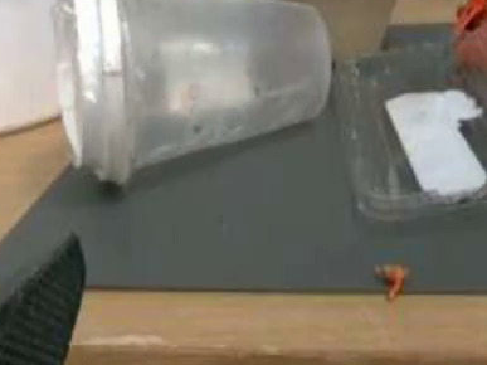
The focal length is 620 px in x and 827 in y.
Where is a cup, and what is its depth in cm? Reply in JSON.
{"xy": [167, 71], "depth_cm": 33.0}
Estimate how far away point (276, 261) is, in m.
0.28
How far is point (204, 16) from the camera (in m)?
0.35
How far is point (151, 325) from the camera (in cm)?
24.4
